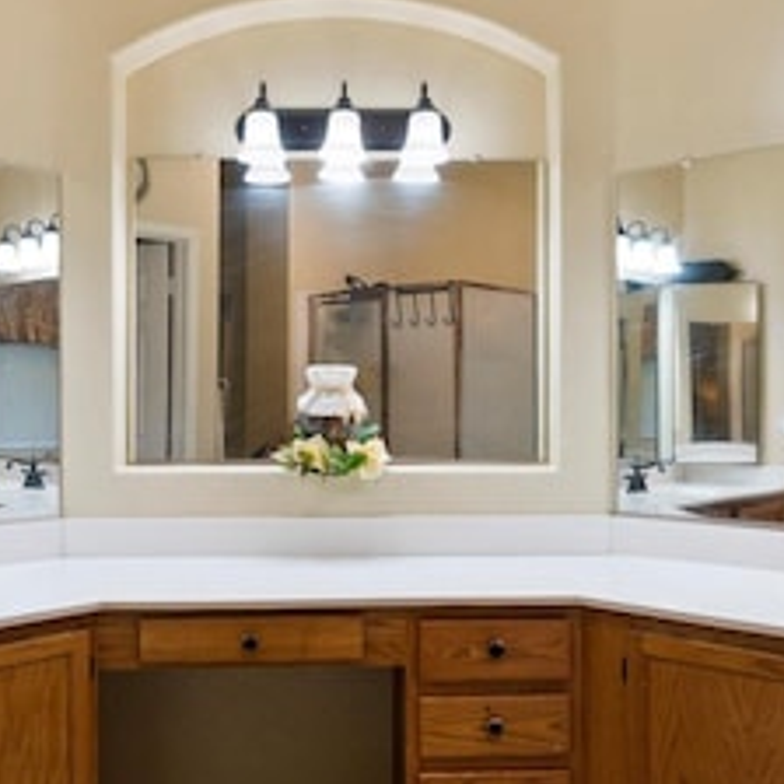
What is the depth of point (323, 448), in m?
2.543
